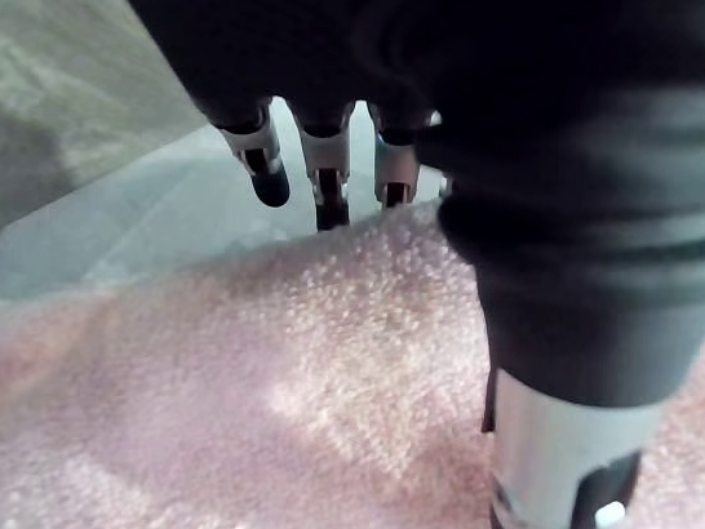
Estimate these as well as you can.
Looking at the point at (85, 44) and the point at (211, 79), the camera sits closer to the point at (211, 79).
